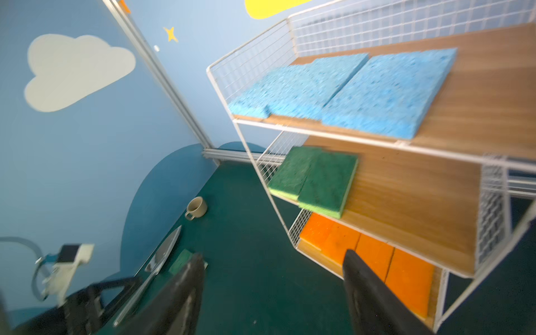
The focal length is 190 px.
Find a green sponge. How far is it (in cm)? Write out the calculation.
Location: (322, 197)
Edge pixels: (308, 175), (349, 188)
Span in the image = sqrt((349 - 308)**2 + (188 - 175)**2) = 43 px
Physical span ~ 7.6 cm
Depth = focal length * physical span / span in the image = 190 * 7.6 / 43 = 33.6 cm
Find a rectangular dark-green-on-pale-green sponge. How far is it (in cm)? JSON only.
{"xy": [285, 184], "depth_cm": 36.6}
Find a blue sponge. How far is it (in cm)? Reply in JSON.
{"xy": [382, 103], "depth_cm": 15.8}
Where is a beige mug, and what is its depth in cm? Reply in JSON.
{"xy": [196, 208], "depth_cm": 77.9}
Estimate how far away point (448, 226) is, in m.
0.239
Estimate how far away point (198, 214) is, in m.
0.738
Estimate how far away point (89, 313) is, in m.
0.301
